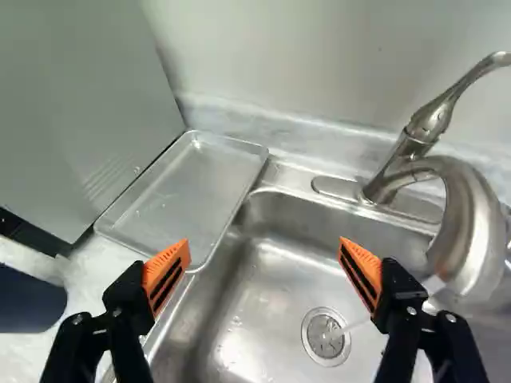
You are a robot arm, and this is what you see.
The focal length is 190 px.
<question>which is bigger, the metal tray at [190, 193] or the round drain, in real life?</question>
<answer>The metal tray</answer>
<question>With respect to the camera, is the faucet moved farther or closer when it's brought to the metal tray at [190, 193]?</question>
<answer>Farther</answer>
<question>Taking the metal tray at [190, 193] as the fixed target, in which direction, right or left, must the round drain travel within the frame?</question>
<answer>Left</answer>
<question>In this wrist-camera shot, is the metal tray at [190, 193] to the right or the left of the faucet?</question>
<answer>Left</answer>
